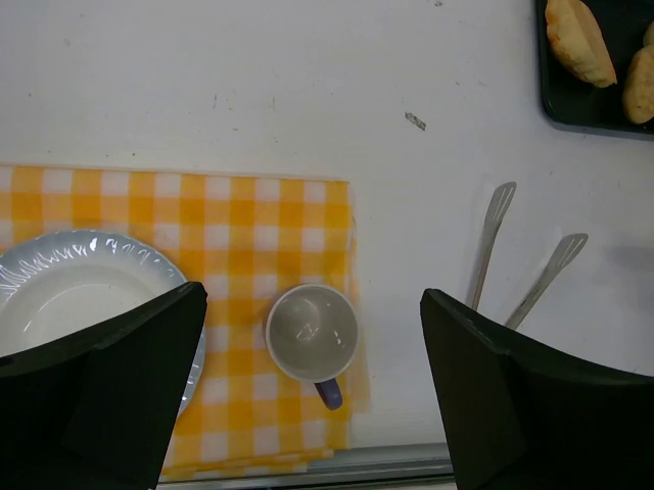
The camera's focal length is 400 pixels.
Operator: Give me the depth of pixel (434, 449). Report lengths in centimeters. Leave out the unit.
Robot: 46.0
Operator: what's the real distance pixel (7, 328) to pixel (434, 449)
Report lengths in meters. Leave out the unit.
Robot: 0.448
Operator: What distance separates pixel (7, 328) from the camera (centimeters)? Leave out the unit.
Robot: 34.3
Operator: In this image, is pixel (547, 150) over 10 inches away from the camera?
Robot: Yes
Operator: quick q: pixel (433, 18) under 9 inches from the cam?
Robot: No
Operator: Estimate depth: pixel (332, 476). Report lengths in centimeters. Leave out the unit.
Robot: 42.4
